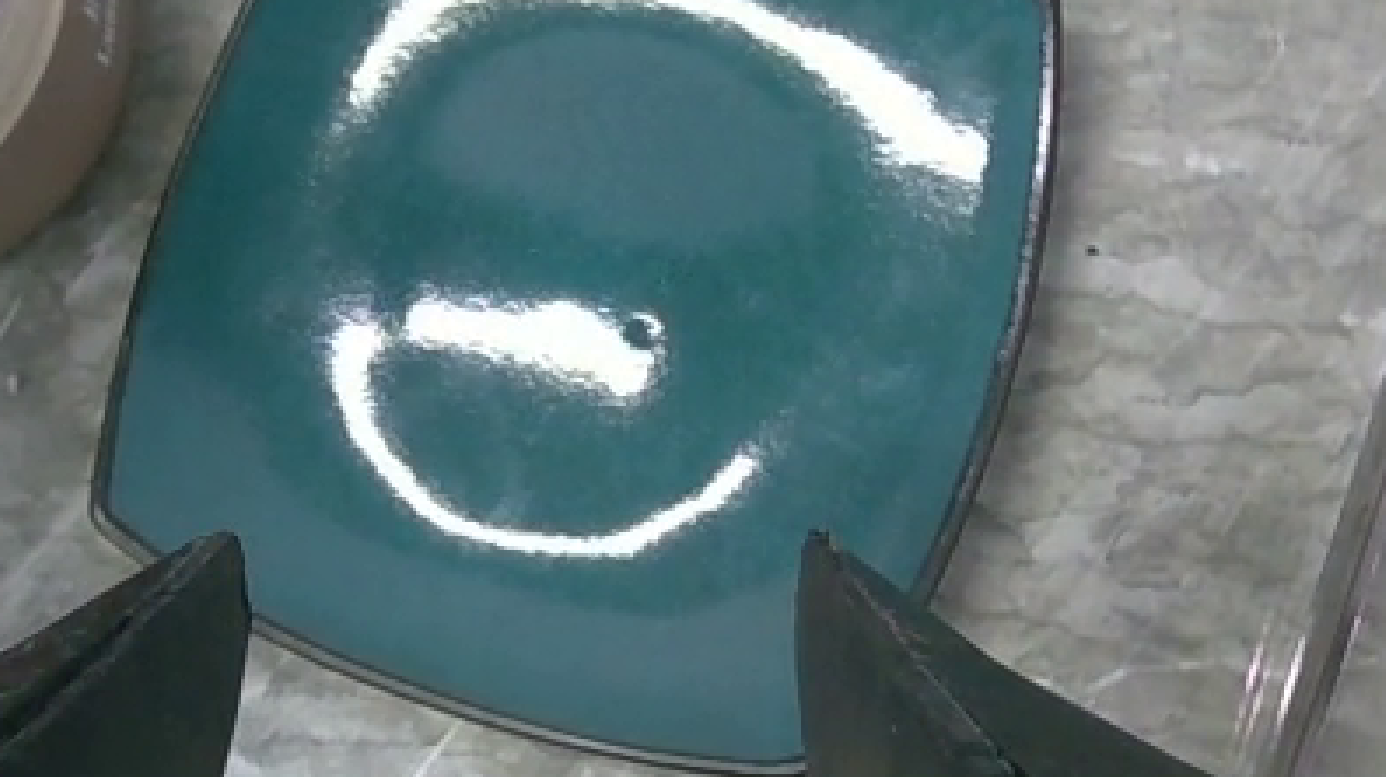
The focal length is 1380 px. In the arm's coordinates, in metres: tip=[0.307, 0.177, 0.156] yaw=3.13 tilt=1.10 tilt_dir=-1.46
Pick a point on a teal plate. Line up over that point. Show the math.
Teal plate: at (593, 253)
Going straight down, the gripper lands at: (698, 627)
Offset right in the picture ~ -0.022 m
Offset up in the picture ~ 0.079 m
Picture right, in the arm's axes = (cos(yaw), sin(yaw)) = (cos(3.13), sin(3.13)) = (-1.000, 0.012)
Picture up, in the arm's axes = (-sin(yaw), cos(yaw)) = (-0.012, -1.000)
Move = offset right * picture right + offset up * picture up = -0.022 * (-1.000, 0.012) + 0.079 * (-0.012, -1.000) = (0.021, -0.079) m
New position = tip + move = (0.307, 0.177) + (0.021, -0.079) = (0.328, 0.098) m
Length of the move = sqrt(0.021**2 + (-0.079)**2) = 0.082 m
Already lined up (within 0.02 m)? 0.082 >= 0.02, so no
